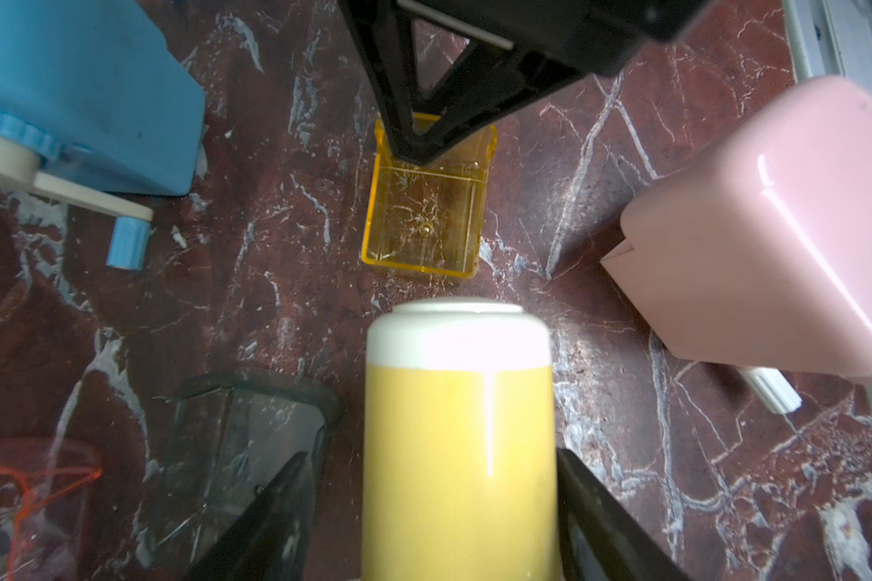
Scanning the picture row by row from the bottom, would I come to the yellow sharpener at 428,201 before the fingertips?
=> no
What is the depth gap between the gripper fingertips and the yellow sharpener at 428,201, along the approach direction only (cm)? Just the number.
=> 10.0
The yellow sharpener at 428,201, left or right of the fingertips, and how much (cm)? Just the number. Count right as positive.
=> -0.2
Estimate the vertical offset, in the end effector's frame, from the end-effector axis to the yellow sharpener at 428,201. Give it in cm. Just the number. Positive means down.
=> -3.7
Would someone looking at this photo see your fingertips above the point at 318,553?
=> yes
